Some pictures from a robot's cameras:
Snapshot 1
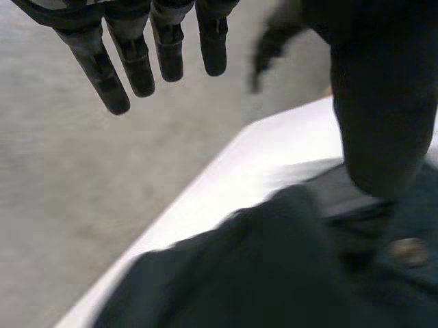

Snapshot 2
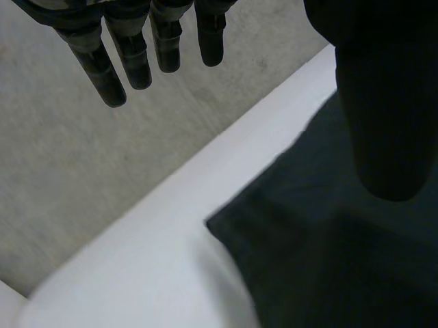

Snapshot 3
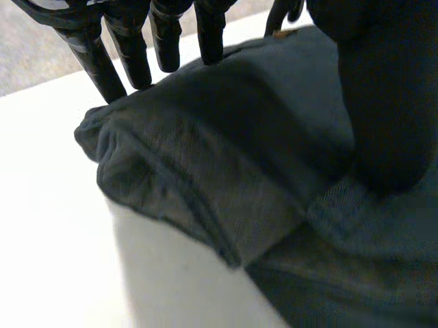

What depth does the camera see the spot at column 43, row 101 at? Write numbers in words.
forty-nine centimetres
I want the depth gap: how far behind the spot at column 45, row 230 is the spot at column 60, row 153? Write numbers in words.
nine centimetres
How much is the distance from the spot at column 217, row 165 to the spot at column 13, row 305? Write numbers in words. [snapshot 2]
fifty centimetres
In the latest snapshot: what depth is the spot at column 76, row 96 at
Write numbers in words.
forty-nine centimetres
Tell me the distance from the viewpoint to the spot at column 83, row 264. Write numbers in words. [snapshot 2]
fifty-five centimetres
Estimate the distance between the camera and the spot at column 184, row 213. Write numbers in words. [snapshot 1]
sixty-five centimetres
